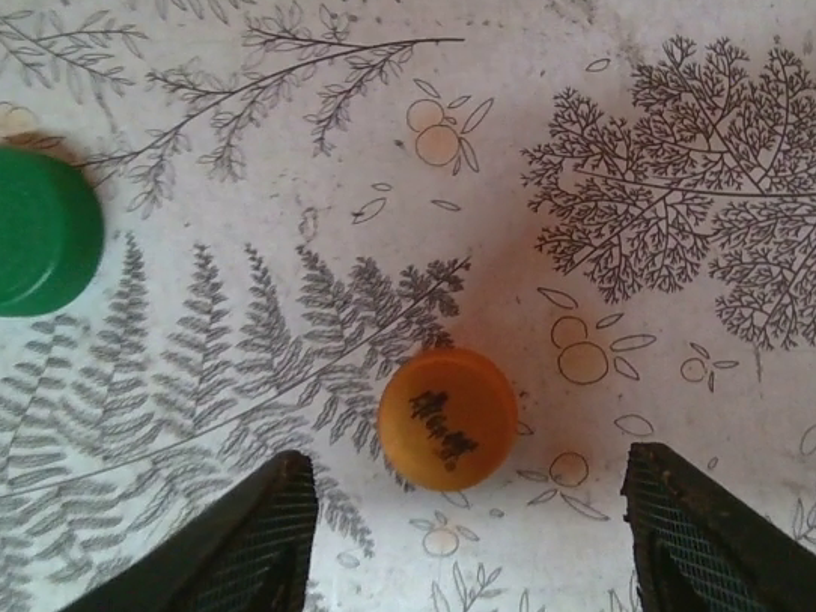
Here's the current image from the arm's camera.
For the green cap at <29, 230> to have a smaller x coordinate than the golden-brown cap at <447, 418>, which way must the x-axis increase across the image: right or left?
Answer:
Right
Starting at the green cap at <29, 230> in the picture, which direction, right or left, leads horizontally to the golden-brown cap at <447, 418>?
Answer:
Right
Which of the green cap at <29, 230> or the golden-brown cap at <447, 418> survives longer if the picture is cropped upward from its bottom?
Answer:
The green cap
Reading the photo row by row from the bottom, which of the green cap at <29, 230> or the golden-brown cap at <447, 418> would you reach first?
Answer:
The golden-brown cap
